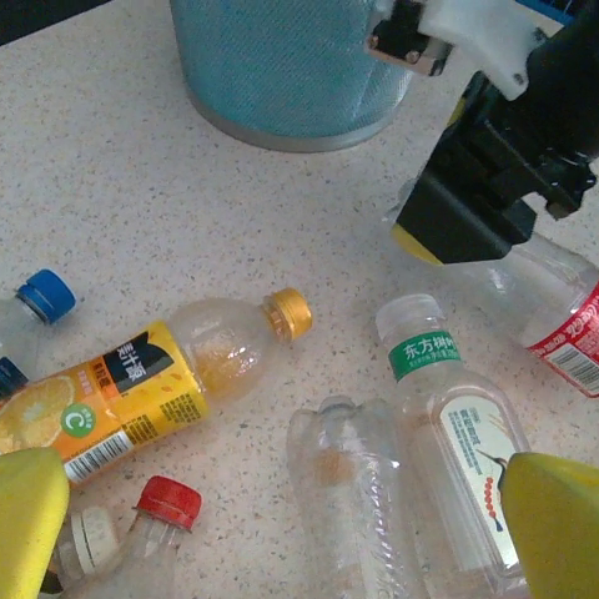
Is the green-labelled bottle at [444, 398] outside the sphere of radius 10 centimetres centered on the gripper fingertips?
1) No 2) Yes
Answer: 2)
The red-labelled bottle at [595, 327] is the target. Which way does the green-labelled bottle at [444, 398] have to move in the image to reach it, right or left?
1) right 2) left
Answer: 1)
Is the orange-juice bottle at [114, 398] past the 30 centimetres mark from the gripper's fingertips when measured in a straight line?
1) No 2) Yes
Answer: 1)
